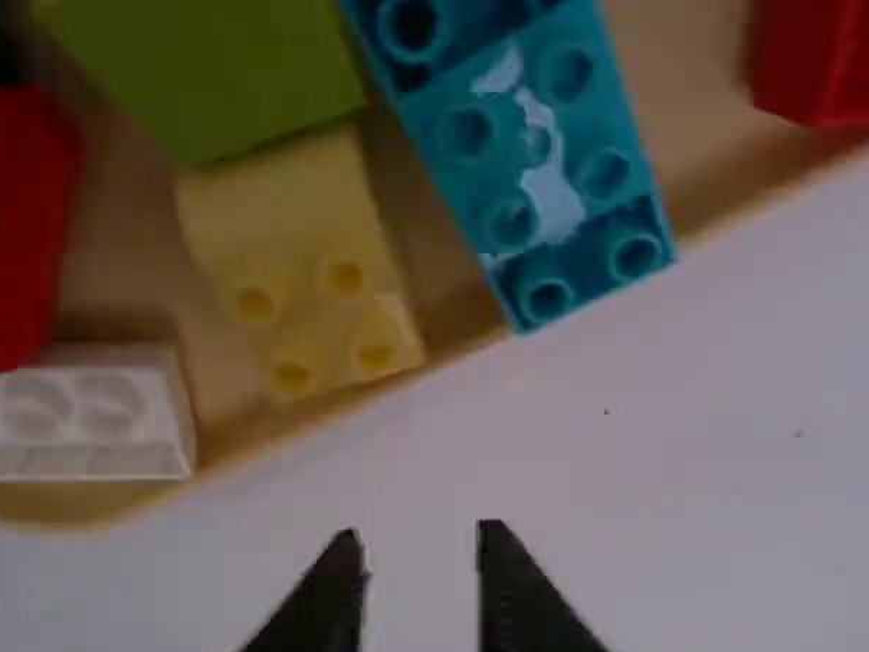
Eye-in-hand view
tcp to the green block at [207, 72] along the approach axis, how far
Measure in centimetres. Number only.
1.5
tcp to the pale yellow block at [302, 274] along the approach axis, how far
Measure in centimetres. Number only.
2.4
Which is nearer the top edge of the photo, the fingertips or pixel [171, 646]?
the fingertips
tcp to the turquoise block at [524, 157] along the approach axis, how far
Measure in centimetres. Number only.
2.2
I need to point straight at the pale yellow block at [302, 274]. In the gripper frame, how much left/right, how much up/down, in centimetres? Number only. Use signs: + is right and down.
[-2.1, -4.1]
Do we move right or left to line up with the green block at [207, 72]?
left
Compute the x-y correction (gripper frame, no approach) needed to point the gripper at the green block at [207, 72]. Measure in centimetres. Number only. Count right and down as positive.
[-3.0, -7.3]
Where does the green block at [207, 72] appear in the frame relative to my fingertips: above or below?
above
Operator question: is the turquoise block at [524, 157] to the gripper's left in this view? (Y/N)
N
